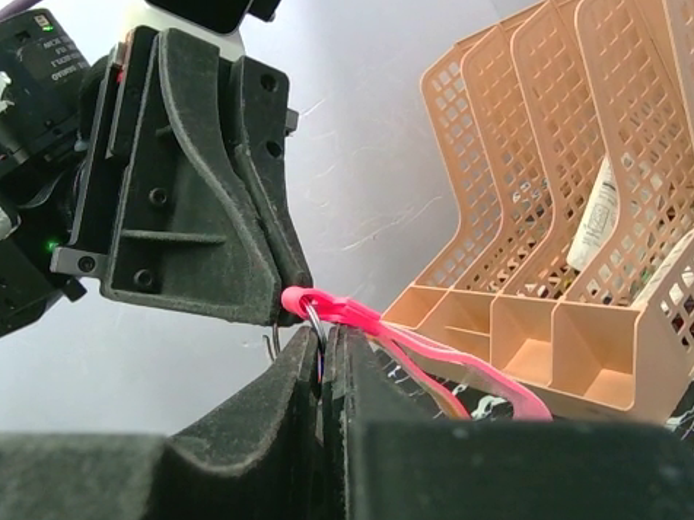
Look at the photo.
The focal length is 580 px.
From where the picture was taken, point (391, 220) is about 82.8 centimeters away.
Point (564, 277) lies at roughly 61.8 centimeters from the camera.
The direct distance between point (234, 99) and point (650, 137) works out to 48.0 centimeters.
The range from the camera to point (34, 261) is 28.6 centimeters.
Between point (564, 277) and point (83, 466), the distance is 63.8 centimeters.
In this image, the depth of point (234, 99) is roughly 21.5 centimeters.
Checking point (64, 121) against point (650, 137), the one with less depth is point (64, 121).
